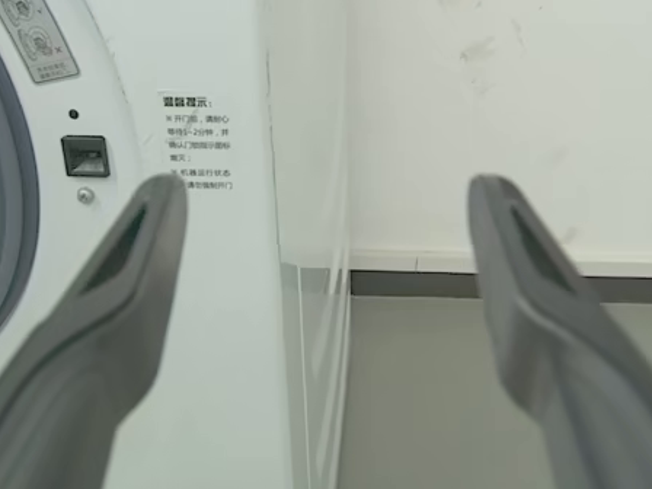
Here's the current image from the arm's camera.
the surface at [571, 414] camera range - 8.0 cm
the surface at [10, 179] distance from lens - 37.6 cm
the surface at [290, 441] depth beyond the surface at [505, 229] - 32.7 cm
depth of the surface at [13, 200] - 38.2 cm
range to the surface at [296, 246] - 42.0 cm
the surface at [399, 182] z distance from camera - 101.8 cm
